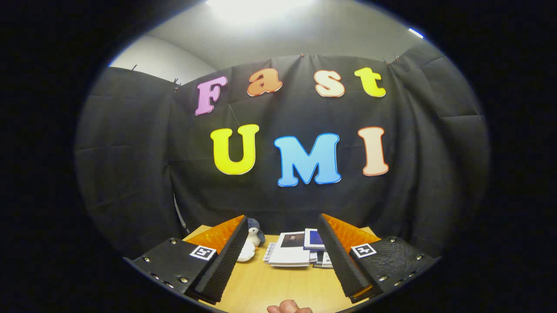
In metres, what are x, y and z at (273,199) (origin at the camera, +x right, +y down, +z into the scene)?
(-0.055, 0.253, 0.810)

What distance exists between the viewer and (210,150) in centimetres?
88.1

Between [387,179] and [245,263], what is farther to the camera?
[387,179]

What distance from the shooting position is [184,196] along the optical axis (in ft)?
3.094

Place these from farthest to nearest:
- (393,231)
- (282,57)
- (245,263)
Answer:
1. (282,57)
2. (393,231)
3. (245,263)

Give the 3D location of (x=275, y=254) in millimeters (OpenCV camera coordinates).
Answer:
(-35, 461, 497)

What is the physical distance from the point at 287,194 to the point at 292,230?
0.279 m

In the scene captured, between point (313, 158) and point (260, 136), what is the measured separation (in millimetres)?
340

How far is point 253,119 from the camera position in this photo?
0.827 m

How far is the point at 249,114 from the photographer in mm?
831

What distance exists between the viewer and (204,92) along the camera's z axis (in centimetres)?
90.7

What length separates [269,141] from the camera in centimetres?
80.9

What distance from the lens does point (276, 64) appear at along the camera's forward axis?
2.633ft

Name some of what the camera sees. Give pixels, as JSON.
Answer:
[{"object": "wooden table", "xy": [278, 284]}]

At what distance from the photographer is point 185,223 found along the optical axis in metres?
0.982

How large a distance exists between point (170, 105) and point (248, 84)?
2.850 ft

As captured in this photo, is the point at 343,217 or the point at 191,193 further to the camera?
the point at 191,193

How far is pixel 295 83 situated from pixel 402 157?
85.5 centimetres
